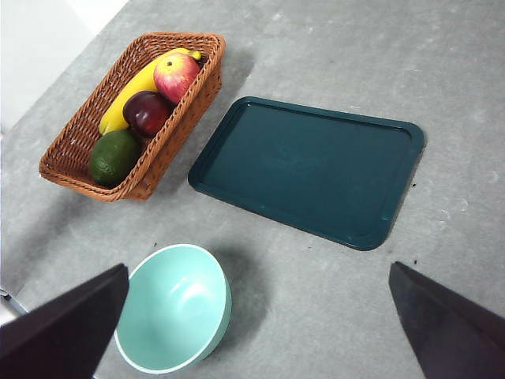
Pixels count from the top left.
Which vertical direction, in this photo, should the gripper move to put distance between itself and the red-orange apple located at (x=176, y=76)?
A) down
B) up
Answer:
A
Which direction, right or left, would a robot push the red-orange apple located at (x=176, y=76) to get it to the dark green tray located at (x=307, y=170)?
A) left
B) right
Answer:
B
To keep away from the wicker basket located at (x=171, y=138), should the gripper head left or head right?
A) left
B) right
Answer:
B
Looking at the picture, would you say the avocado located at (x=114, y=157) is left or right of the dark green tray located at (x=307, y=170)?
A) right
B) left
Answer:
B
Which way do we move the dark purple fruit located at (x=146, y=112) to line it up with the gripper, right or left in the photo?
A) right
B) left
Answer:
A
